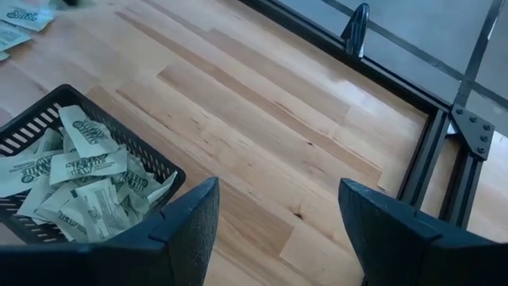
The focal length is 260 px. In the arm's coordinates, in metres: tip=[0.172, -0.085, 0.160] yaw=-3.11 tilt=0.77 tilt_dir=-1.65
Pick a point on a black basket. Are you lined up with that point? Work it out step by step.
Black basket: pixel (21, 131)
Where the gripper would land if it went straight down: (250, 227)
Error right in the picture ≈ -0.219 m
Error up in the picture ≈ 0.077 m
Picture right, in the arm's axes = (cos(yaw), sin(yaw)) = (cos(-3.11), sin(-3.11)) = (-1.000, -0.032)
Picture up, in the arm's axes = (-sin(yaw), cos(yaw)) = (0.032, -1.000)
Move = error right · picture right + error up · picture up = -0.219 · (-1.000, -0.032) + 0.077 · (0.032, -1.000) = (0.221, -0.070) m
New position = tip + move = (0.172, -0.085) + (0.221, -0.070) = (0.393, -0.155) m
Length of the move = √(0.221² + (-0.070)²) = 0.232 m
Lined up (within 0.02 m)? 0.232 ≥ 0.02, so no
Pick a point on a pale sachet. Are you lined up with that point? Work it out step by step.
Pale sachet: pixel (89, 133)
Where the gripper would land if it went straight down: (250, 227)
Error right in the picture ≈ -0.163 m
Error up in the picture ≈ 0.079 m
Picture right, in the arm's axes = (cos(yaw), sin(yaw)) = (cos(-3.11), sin(-3.11)) = (-1.000, -0.032)
Picture up, in the arm's axes = (-sin(yaw), cos(yaw)) = (0.032, -1.000)
Move = error right · picture right + error up · picture up = -0.163 · (-1.000, -0.032) + 0.079 · (0.032, -1.000) = (0.166, -0.074) m
New position = tip + move = (0.172, -0.085) + (0.166, -0.074) = (0.338, -0.159) m
Length of the move = √(0.166² + (-0.074)²) = 0.182 m
Lined up (within 0.02 m)? 0.182 ≥ 0.02, so no
